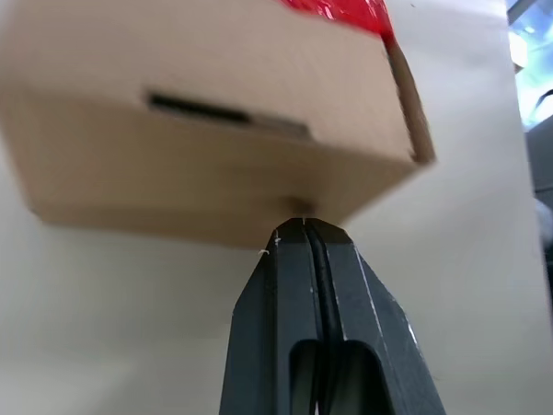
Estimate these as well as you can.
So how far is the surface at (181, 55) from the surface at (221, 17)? 1.6 cm
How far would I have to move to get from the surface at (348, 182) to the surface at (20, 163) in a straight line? 6.8 cm
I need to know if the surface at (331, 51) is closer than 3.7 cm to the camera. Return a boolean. false
